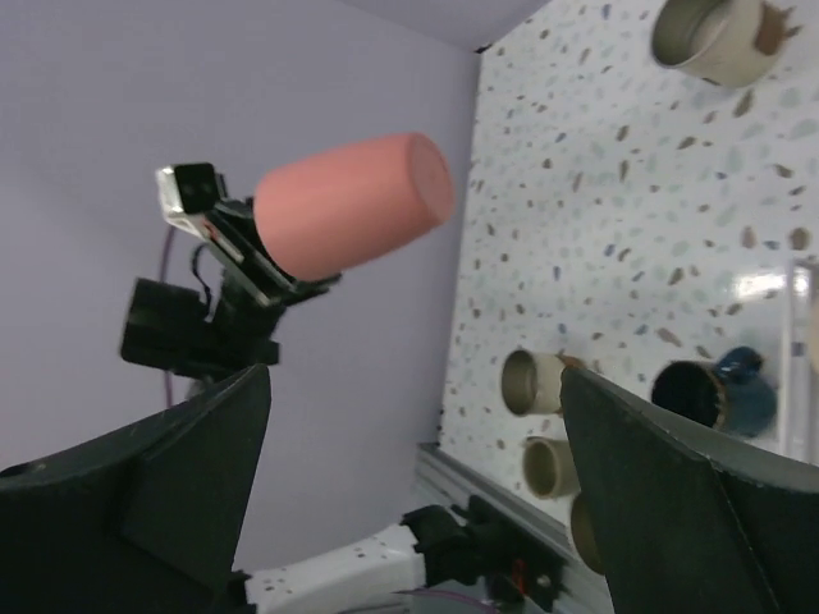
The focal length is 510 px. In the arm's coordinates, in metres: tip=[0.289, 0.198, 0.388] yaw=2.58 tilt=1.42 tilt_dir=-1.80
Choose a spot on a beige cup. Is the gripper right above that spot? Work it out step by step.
Beige cup: at (726, 44)
Going straight down, the gripper lands: right of the image
Error right in the image ~ -0.042 m
Error up in the image ~ 0.303 m
Image right, in the arm's axes = (cos(yaw), sin(yaw)) = (cos(2.58), sin(2.58)) = (-0.846, 0.533)
Image up, in the arm's axes = (-sin(yaw), cos(yaw)) = (-0.533, -0.846)
Move = error right * image right + error up * image up = -0.042 * (-0.846, 0.533) + 0.303 * (-0.533, -0.846) = (-0.126, -0.279) m
New position = tip + move = (0.289, 0.198) + (-0.126, -0.279) = (0.163, -0.081) m
Distance to move = sqrt((-0.126)**2 + (-0.279)**2) = 0.306 m
Lined up (within 0.02 m)? 0.306 >= 0.02, so no
